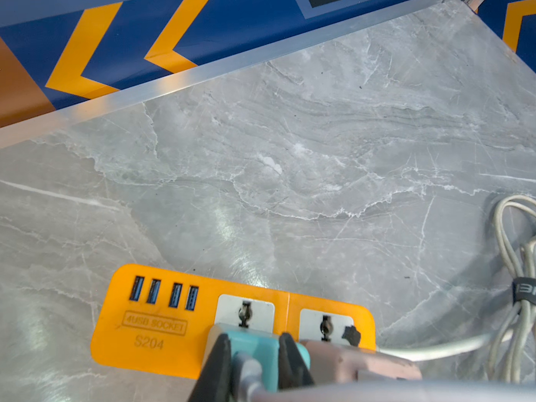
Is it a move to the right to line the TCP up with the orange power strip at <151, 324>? No.
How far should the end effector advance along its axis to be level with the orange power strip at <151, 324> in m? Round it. 0.04 meters.
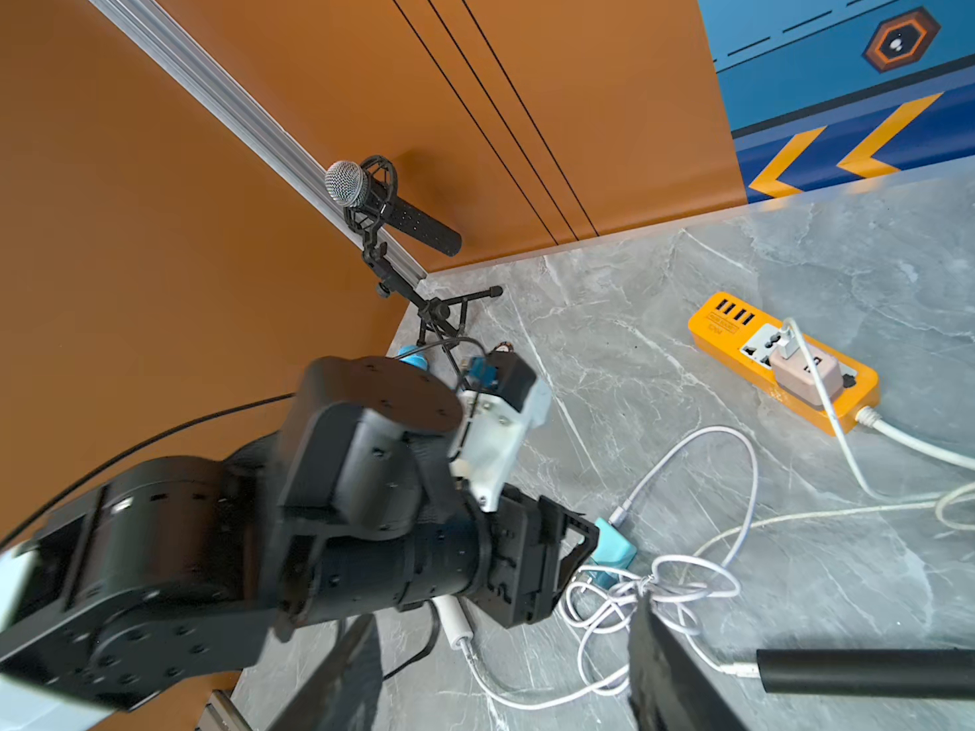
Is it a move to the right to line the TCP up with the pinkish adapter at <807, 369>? Yes.
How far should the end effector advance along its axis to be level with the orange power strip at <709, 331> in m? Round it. 0.35 meters.
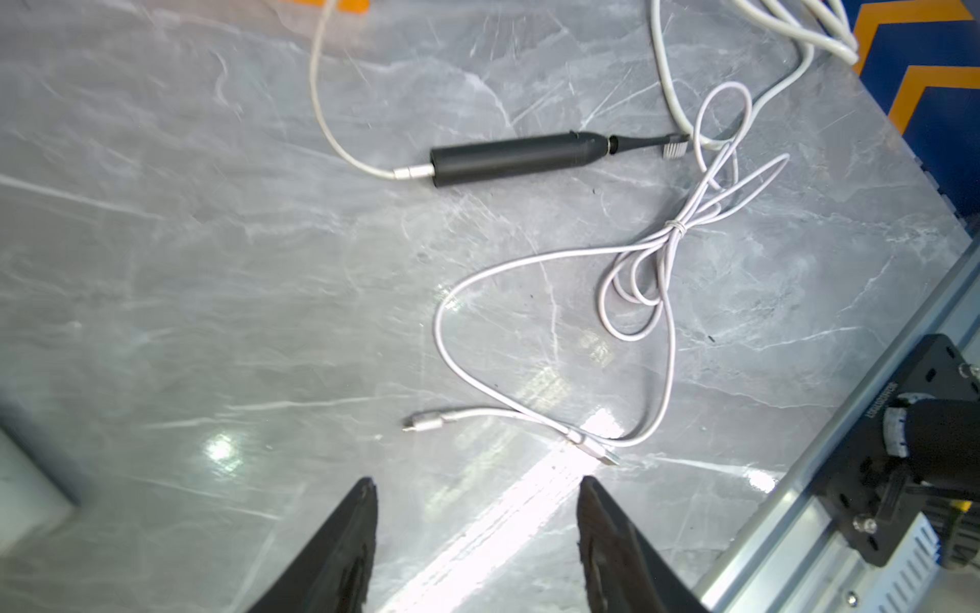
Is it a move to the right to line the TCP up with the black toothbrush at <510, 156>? Yes.
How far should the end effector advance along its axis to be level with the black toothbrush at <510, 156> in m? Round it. 0.20 meters.
